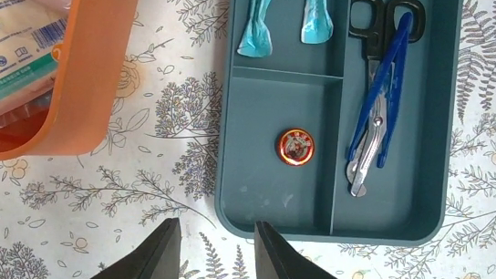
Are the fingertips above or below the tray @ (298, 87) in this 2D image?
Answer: In the 2D image, the fingertips are below the tray @ (298, 87).
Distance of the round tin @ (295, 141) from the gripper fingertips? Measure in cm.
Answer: Roughly 13.9 centimetres.
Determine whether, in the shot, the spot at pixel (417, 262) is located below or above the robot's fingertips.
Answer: In the shot, the spot at pixel (417, 262) is below the robot's fingertips.
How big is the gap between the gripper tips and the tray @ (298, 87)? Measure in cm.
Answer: The tray @ (298, 87) is 16.1 centimetres away.
